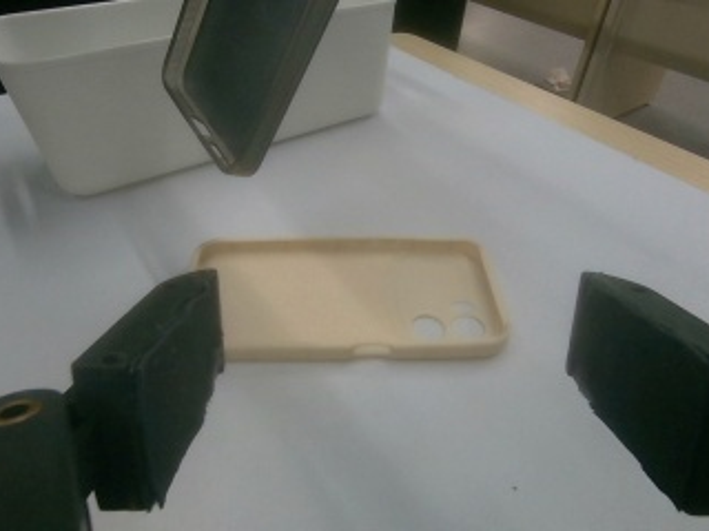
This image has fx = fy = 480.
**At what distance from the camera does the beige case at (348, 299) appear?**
26.0 cm.

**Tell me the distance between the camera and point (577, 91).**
169.4 cm.

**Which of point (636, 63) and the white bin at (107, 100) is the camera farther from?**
Point (636, 63).

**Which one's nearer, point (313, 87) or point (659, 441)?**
Point (659, 441).

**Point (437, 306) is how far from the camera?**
25.8 cm.

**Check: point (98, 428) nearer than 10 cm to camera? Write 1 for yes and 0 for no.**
1

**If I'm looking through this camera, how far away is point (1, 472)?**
5.1 cm.

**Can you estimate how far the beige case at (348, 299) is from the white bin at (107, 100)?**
19.1 cm.

